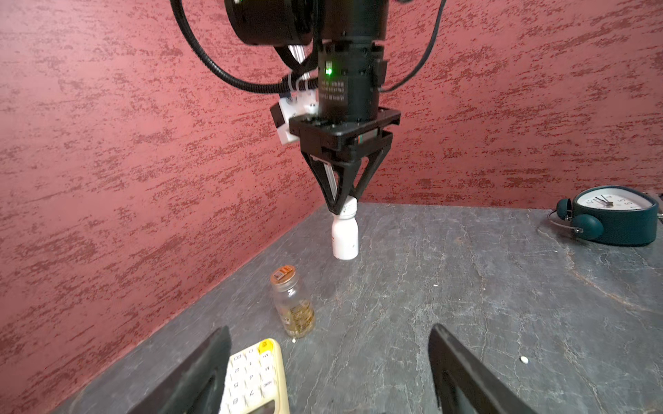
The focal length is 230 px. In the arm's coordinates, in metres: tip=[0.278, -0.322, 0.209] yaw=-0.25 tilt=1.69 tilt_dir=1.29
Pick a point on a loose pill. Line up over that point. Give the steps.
Loose pill: pixel (524, 359)
Going straight down, the gripper lands: below the picture
Error right in the picture ≈ 0.168 m
Error up in the picture ≈ 0.110 m
Picture right, in the arm's axes = (cos(yaw), sin(yaw)) = (cos(-0.25), sin(-0.25)) = (0.969, -0.247)
Picture up, in the arm's axes = (-sin(yaw), cos(yaw)) = (0.247, 0.969)
Move = error right × picture right + error up × picture up = 0.168 × (0.969, -0.247) + 0.110 × (0.247, 0.969) = (0.190, 0.065) m
Goal = tip + move = (0.278, -0.322) + (0.190, 0.065) = (0.468, -0.257) m
Distance to move = √(0.190² + 0.065²) = 0.201 m
Already lined up (within 0.02 m)? 0.201 ≥ 0.02, so no
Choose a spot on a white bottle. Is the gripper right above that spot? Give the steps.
White bottle: pixel (344, 237)
Going straight down, the gripper lands: below the picture
Error right in the picture ≈ 0.008 m
Error up in the picture ≈ 0.186 m
Picture right, in the arm's axes = (cos(yaw), sin(yaw)) = (cos(-0.25), sin(-0.25)) = (0.969, -0.247)
Picture up, in the arm's axes = (-sin(yaw), cos(yaw)) = (0.247, 0.969)
Move = error right × picture right + error up × picture up = 0.008 × (0.969, -0.247) + 0.186 × (0.247, 0.969) = (0.054, 0.178) m
Goal = tip + move = (0.278, -0.322) + (0.054, 0.178) = (0.332, -0.144) m
Distance to move = √(0.054² + 0.178²) = 0.186 m
Lined up (within 0.02 m)? 0.186 ≥ 0.02, so no
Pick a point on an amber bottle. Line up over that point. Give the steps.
Amber bottle: pixel (292, 304)
Going straight down, the gripper lands: below the picture
Error right in the picture ≈ -0.084 m
Error up in the picture ≈ 0.197 m
Picture right, in the arm's axes = (cos(yaw), sin(yaw)) = (cos(-0.25), sin(-0.25)) = (0.969, -0.247)
Picture up, in the arm's axes = (-sin(yaw), cos(yaw)) = (0.247, 0.969)
Move = error right × picture right + error up × picture up = -0.084 × (0.969, -0.247) + 0.197 × (0.247, 0.969) = (-0.033, 0.212) m
Goal = tip + move = (0.278, -0.322) + (-0.033, 0.212) = (0.245, -0.110) m
Distance to move = √((-0.033)² + 0.212²) = 0.215 m
Already lined up (within 0.02 m)? 0.215 ≥ 0.02, so no
